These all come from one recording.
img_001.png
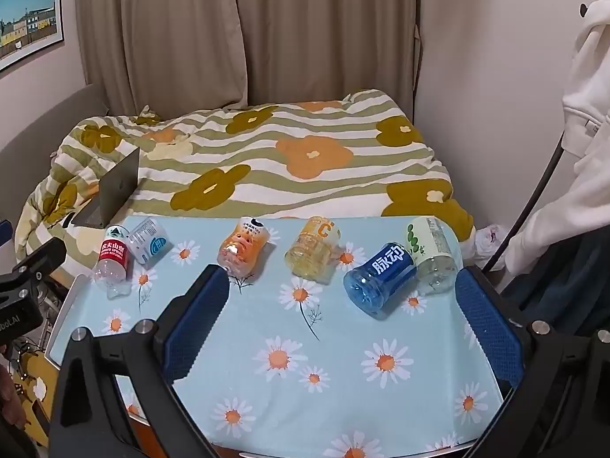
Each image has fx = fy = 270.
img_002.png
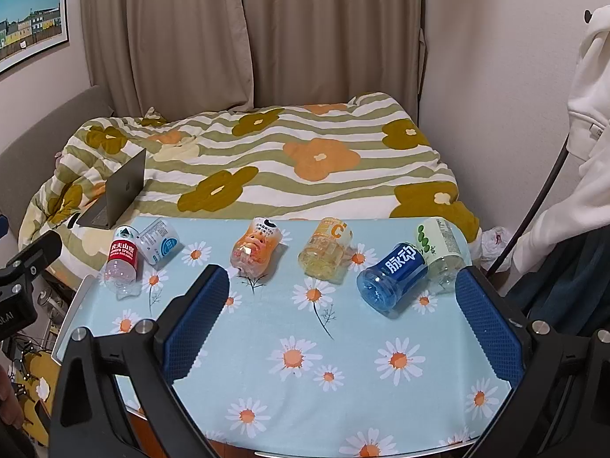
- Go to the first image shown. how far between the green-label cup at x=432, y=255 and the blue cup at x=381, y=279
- Approximately 3.2 inches.
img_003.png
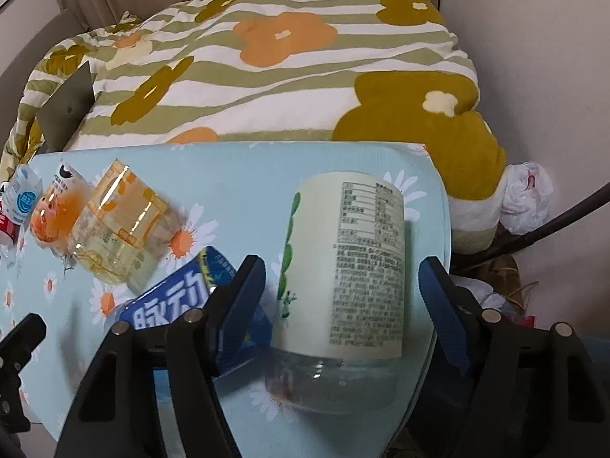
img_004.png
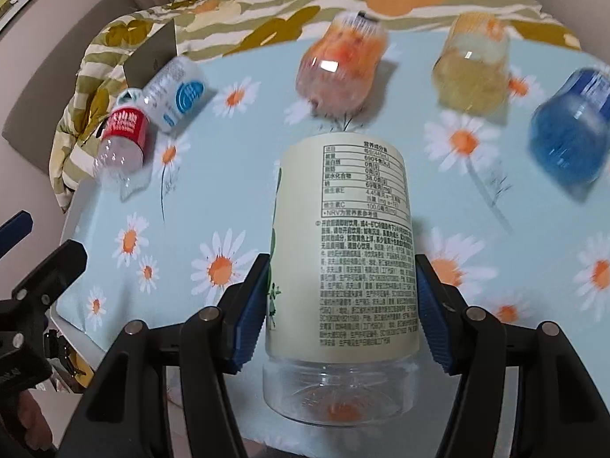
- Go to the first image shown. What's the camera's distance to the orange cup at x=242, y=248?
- About 14.4 inches.
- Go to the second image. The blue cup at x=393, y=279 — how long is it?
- I make the blue cup at x=393, y=279 about 4.0 inches.
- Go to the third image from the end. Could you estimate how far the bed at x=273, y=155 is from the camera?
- Maybe 38.0 inches.
